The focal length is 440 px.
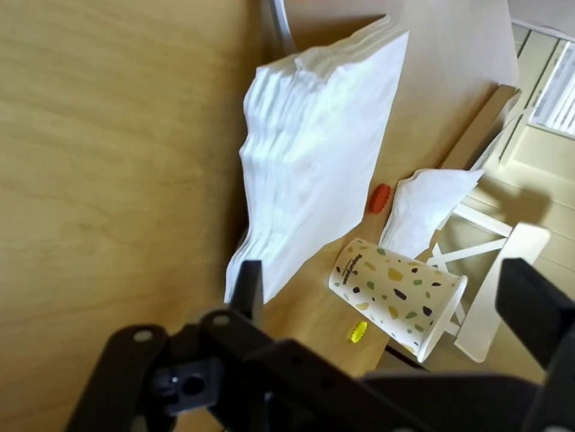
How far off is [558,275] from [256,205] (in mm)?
1433

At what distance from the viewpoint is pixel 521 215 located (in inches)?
54.93

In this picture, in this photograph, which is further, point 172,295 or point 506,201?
point 506,201

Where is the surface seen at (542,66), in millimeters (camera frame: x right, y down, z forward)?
(793, -464, 1347)

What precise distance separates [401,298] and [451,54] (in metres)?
0.24

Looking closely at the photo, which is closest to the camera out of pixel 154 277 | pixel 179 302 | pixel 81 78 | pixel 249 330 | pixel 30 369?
pixel 249 330

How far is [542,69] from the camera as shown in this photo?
1.35 meters

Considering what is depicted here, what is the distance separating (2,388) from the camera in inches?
6.93

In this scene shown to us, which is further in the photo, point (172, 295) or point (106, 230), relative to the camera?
point (172, 295)

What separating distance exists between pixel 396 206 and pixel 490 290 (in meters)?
0.97

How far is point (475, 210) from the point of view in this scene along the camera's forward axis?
1320mm

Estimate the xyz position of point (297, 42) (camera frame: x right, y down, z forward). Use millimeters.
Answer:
(5, -89, 226)

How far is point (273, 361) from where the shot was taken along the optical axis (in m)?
0.09

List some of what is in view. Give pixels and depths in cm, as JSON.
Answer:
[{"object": "tabletop", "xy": [64, 150], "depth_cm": 15.3}, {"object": "paper cup", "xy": [396, 293], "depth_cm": 38.3}, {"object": "folded napkin", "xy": [429, 203], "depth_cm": 54.1}, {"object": "orange-red disc", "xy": [380, 198], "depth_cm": 43.0}]

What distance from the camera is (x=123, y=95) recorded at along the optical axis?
162mm

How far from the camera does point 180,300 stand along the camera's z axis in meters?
0.24

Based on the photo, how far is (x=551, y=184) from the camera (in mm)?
1353

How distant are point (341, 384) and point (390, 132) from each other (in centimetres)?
33.0
